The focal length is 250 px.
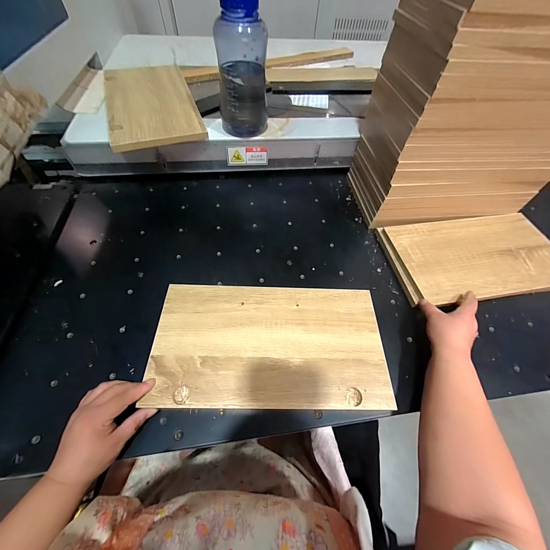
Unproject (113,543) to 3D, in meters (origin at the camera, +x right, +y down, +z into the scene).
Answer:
(-0.122, 0.203, 0.191)

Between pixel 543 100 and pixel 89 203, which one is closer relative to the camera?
pixel 543 100

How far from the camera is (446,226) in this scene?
1.881ft

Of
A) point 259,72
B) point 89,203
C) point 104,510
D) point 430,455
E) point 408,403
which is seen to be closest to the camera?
point 104,510

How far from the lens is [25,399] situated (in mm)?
378

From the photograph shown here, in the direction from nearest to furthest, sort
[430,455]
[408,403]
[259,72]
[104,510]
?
[104,510] < [430,455] < [408,403] < [259,72]

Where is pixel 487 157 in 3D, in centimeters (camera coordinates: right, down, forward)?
(41.5, -22.9, 49.4)

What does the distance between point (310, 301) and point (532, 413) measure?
5.153 ft

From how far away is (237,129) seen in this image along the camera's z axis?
0.592 m

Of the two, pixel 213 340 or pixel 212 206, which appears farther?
pixel 212 206

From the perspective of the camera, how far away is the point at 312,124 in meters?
0.636

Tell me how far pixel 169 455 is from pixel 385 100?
77.1cm

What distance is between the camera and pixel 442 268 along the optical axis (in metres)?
0.504

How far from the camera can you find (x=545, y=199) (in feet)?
2.239

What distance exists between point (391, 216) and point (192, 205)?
1.540ft

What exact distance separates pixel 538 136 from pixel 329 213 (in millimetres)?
398

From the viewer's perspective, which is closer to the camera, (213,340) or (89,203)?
(213,340)

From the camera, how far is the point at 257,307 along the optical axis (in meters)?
0.438

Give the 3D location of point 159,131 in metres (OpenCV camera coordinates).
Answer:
(-0.249, -0.309, 0.546)

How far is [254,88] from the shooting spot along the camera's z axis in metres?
0.536

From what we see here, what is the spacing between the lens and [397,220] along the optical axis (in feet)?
1.891

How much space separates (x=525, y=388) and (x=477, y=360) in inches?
2.73

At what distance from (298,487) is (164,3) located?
2.413m
